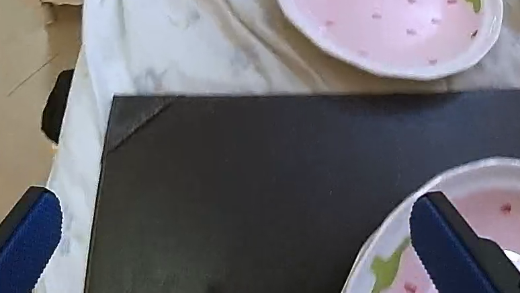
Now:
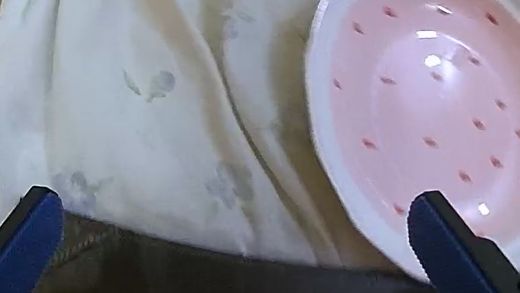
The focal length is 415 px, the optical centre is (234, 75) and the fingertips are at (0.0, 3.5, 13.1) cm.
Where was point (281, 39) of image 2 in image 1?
out of view
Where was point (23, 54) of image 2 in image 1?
[104, 22]
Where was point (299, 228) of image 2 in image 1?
[294, 73]
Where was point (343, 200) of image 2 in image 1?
[320, 47]
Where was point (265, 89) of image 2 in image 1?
[253, 2]
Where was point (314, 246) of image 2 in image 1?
[307, 82]
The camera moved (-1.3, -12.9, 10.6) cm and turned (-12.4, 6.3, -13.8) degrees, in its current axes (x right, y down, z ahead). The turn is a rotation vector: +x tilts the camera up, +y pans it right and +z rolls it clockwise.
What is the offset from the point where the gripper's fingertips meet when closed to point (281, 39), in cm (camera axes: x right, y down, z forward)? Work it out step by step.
Same point in image 1: out of view, so can't triangulate
Estimated depth ≈ 21.3 cm
Right of the camera = (x - centre x) * depth / focal length = (281 - 234) * 21.3 / 415 = 2.4 cm
Down from the camera = (y - centre y) * depth / focal length = (39 - 75) * 21.3 / 415 = -1.8 cm
Offset = (right, down, depth) - fingertips = (2.4, -1.8, 21.3) - (0.0, 3.5, 13.1) = (2.4, -5.3, 8.2) cm
Would closing now pinch that exact spot? no
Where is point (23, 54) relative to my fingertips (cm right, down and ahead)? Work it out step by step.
Same point in image 1: (104, 22)
Lens distortion: significant, but it mostly cancels in the depth
Corrected for the turn = (104, 22) rotated by (12.4, -6.3, 13.8) degrees = (72, -116)
Disparity in y = -116 - 54 = -170 px
Pixels from centre = -116 - 75 = -191 px
Depth = (focal length * move down - pixels from centre * move ahead) / disparity = (415 * (-12.9) - (-191) * 10.6) / (-170) = (-5353.5 - (-2024.6)) / (-170) = -3328.9 / (-170) = 19.6 cm
Right of the camera ≈ -11.0 cm
Down from the camera ≈ -1.1 cm
Offset = (right, down, depth) - fingertips = (-11.0, -1.1, 19.6) - (0.0, 3.5, 13.1) = (-11.0, -4.6, 6.5) cm
Would closing now pinch that exact spot? no
